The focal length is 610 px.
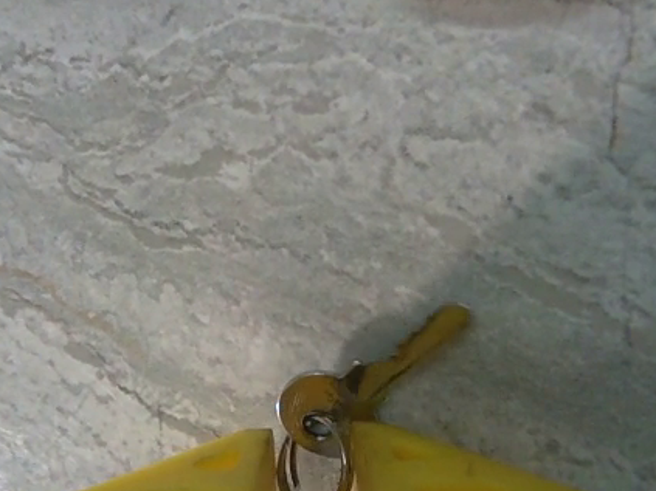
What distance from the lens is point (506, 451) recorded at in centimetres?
8.9

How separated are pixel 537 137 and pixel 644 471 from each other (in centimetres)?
4.8

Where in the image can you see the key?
[402, 353]

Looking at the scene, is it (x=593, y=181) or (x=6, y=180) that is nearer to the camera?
(x=593, y=181)

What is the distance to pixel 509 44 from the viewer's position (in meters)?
0.080

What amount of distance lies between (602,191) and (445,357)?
31 mm

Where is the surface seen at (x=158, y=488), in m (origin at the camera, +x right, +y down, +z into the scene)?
(-0.020, 0.029, 0.072)

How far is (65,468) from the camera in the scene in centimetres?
11.2

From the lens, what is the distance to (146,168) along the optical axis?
0.319 feet

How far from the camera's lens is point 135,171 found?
0.321 ft

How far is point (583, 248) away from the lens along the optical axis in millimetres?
82

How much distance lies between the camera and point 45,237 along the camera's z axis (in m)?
0.105

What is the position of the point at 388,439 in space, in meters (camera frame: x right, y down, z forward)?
(0.008, 0.027, 0.085)

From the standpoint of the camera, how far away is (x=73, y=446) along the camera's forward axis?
11.1 cm
